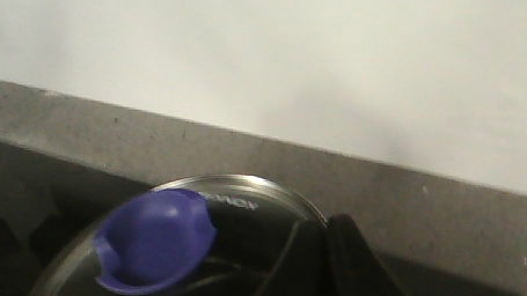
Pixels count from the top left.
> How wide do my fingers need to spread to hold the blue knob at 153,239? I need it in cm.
About 5.8 cm across.
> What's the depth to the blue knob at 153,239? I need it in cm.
Close to 28.2 cm.
